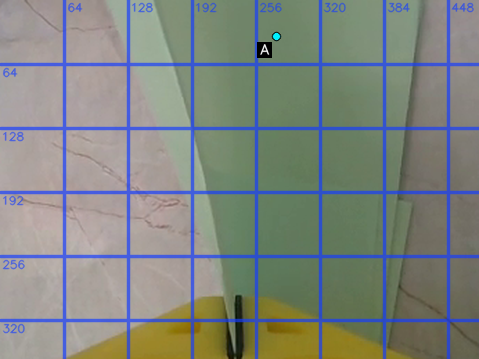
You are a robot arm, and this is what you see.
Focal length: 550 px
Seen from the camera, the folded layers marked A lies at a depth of 11.1 cm.
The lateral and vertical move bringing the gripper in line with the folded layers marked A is 0.8 cm to the right and 3.9 cm up.
